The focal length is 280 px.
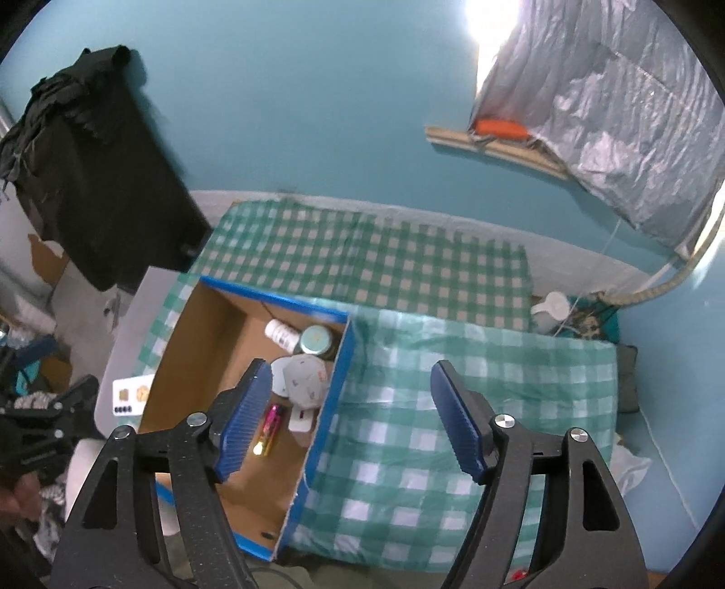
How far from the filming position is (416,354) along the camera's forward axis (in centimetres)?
39.3

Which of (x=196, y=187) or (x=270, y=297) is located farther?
(x=196, y=187)

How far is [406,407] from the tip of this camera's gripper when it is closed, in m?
0.272

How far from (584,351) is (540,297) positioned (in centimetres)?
81.4

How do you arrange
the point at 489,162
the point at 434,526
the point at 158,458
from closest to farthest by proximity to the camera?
the point at 158,458 < the point at 434,526 < the point at 489,162

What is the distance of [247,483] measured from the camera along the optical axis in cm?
31.5

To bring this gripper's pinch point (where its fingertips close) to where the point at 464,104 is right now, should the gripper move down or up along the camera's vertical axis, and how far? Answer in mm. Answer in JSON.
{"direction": "up", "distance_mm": 487}

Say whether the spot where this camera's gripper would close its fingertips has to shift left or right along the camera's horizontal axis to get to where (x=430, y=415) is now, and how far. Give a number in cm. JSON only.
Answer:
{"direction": "right", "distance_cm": 10.9}

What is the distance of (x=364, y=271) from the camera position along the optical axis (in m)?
0.848

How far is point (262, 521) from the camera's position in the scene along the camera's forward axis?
27.3 cm

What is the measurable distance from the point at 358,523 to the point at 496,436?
34.6 centimetres

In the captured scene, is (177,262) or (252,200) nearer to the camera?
(252,200)

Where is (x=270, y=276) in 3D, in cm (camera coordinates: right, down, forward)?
(-26.6, -5.4, 89.5)

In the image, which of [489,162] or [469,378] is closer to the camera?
[469,378]

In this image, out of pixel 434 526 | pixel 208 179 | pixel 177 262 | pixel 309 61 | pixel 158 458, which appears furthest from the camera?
pixel 177 262

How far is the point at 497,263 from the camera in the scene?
0.826 m

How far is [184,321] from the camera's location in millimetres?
338

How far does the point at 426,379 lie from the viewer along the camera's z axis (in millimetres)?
376

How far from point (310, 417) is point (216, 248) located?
2.817 ft

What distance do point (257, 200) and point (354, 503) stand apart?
1055 millimetres

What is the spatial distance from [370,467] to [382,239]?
0.707m

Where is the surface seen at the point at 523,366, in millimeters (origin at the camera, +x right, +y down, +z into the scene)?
(268, 114, 364)

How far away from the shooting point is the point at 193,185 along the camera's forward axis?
1.039 metres

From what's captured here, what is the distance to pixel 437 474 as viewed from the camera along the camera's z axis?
0.309 metres

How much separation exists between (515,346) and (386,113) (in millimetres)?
614

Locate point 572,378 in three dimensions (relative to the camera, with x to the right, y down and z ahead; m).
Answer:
(0.364, 0.142, 0.337)

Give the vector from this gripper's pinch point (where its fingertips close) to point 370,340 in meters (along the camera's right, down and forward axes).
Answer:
(0.028, 0.035, 0.280)
